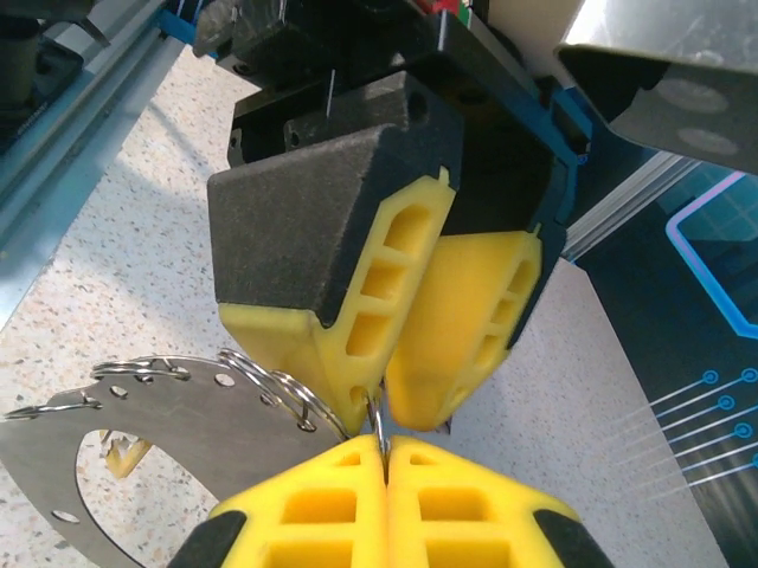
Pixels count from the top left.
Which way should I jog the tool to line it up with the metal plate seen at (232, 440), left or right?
Left
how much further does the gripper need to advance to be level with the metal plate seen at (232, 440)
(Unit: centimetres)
1.3 centimetres
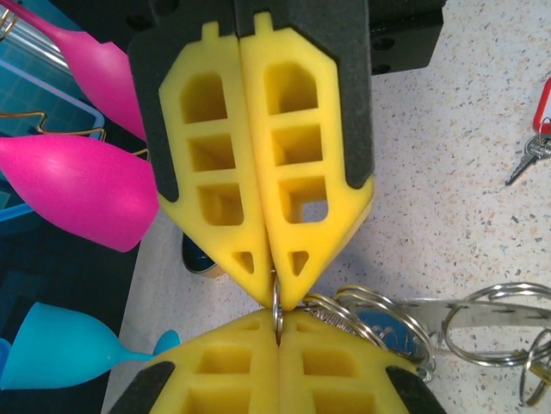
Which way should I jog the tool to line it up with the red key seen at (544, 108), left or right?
Right
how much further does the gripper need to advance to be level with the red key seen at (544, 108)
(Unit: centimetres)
16.1 centimetres
